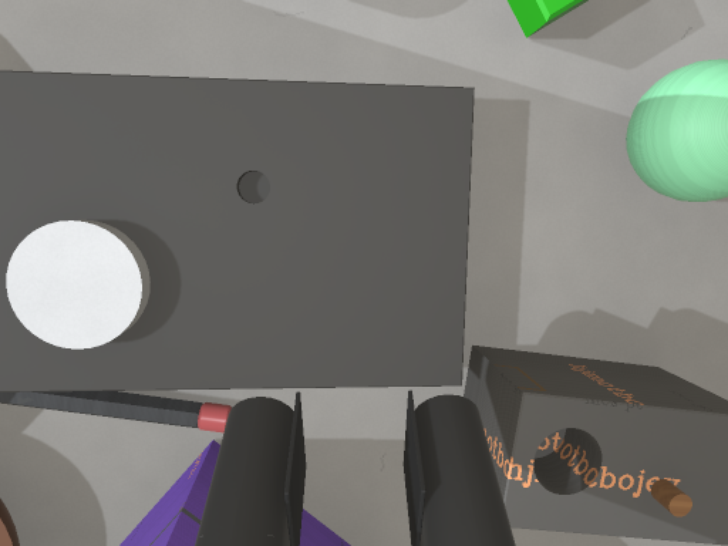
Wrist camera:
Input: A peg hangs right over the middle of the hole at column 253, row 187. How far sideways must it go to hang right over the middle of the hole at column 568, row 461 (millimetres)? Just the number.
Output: 115
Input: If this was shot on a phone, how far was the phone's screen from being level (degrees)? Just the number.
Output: 9
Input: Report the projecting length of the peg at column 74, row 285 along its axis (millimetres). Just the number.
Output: 8
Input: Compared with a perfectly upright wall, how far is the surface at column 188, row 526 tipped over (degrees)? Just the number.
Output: 0
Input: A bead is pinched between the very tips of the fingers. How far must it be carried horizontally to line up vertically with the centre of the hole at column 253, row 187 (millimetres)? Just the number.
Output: 57
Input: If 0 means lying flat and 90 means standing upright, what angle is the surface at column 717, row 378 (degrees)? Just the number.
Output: 0
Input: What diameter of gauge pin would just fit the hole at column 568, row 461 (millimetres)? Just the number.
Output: 20
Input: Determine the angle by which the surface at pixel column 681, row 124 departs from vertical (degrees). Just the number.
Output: 40
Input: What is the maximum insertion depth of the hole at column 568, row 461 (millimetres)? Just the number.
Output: 22
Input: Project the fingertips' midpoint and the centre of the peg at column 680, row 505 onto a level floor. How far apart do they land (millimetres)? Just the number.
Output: 95
